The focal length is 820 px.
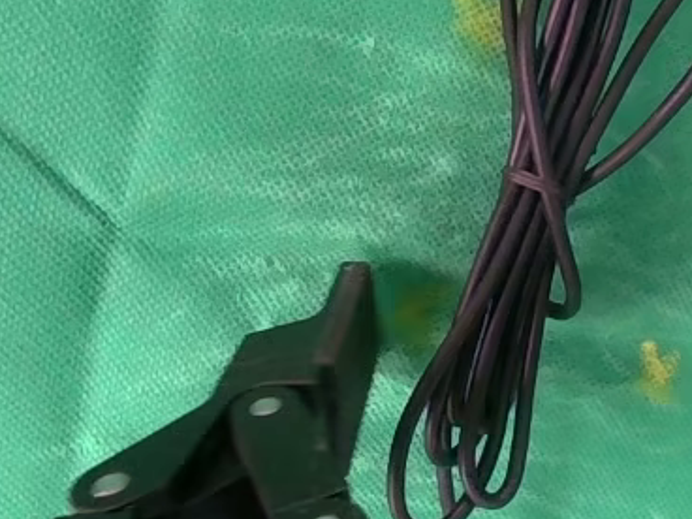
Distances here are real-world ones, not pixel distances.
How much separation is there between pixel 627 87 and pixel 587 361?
6.0 centimetres

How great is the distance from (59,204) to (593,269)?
0.109 m

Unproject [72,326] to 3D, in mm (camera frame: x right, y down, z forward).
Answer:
(-55, 14, 182)

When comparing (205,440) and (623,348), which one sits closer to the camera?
(205,440)

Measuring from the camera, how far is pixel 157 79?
0.169 m

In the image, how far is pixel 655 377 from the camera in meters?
0.176

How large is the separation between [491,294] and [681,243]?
4.7 centimetres

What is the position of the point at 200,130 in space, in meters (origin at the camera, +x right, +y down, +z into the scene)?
(-0.028, -0.025, 0.170)

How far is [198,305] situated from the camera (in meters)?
0.180

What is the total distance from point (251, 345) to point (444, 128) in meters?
0.064

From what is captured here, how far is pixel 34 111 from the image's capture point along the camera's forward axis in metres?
0.171

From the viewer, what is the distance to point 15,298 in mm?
181

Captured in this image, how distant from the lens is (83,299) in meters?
0.180

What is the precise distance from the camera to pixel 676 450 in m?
0.181

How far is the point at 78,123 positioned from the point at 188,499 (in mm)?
91

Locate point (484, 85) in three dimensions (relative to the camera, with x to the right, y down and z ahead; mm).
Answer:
(28, -35, 165)

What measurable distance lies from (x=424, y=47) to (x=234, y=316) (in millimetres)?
68

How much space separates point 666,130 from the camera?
16.2cm

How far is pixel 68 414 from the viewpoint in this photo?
0.187 m

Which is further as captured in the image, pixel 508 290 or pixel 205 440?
pixel 508 290
